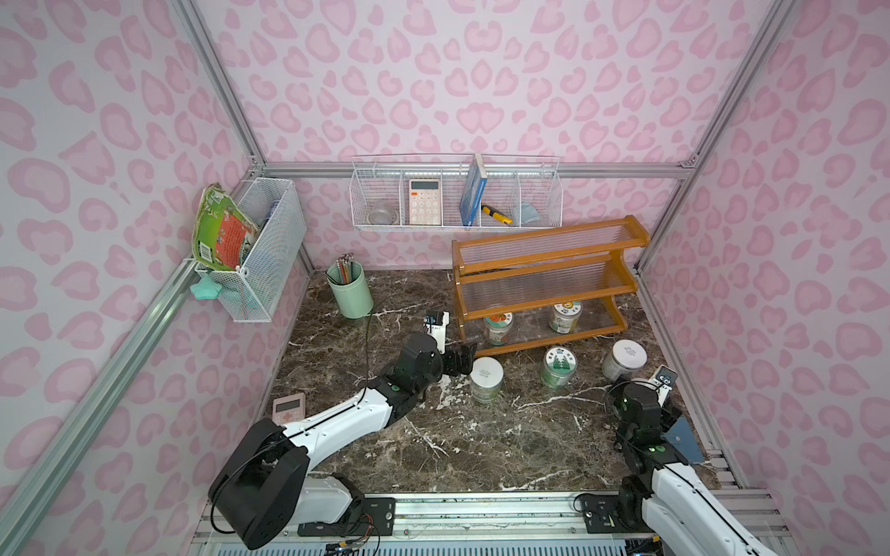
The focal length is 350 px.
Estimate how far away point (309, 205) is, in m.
1.080
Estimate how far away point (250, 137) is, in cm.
88.3
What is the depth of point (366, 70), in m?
0.811
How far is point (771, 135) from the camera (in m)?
0.764
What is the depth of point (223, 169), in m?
0.836
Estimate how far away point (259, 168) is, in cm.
93.3
